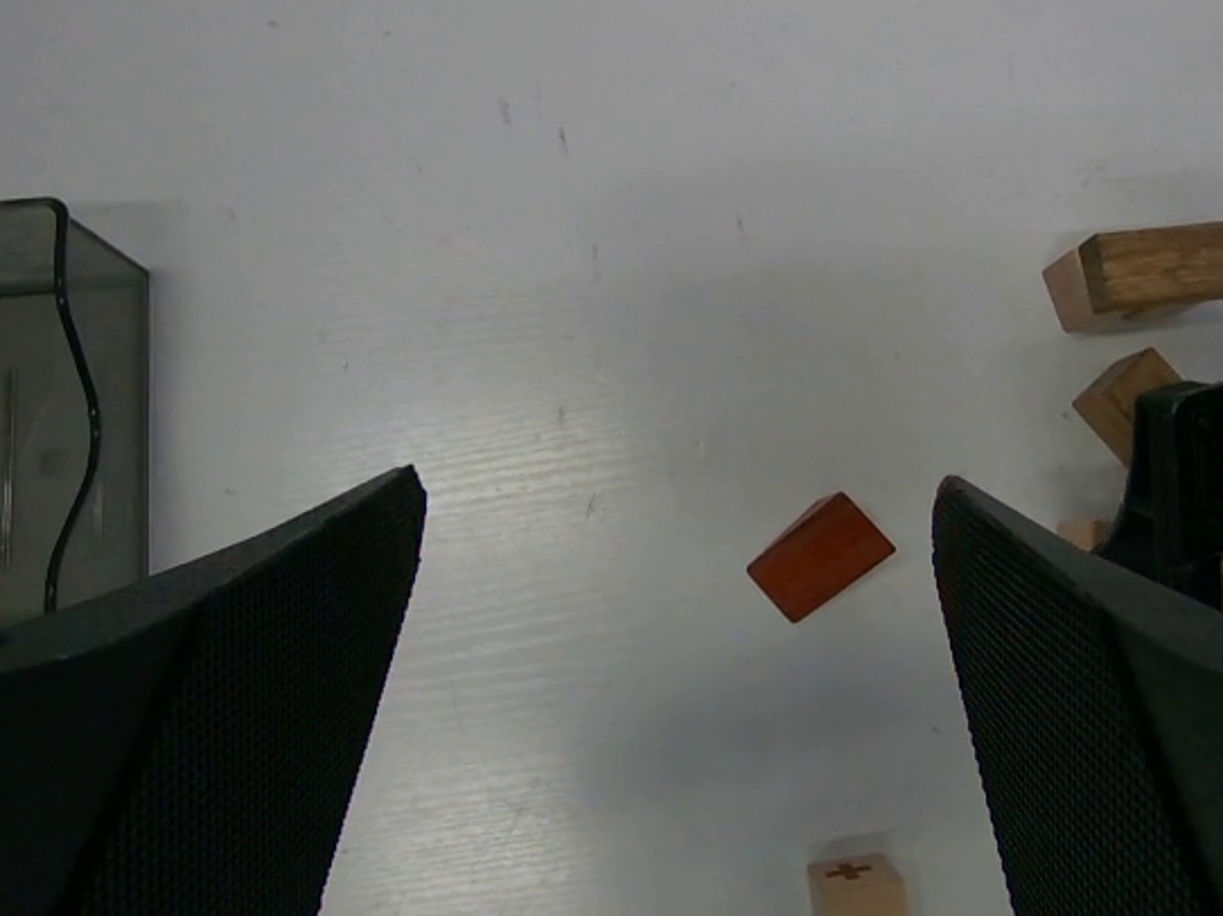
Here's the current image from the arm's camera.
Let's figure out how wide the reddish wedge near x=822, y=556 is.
Approximately 0.031 metres
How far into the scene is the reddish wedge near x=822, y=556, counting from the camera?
Approximately 0.338 metres
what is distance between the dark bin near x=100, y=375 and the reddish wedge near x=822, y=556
Approximately 0.285 metres
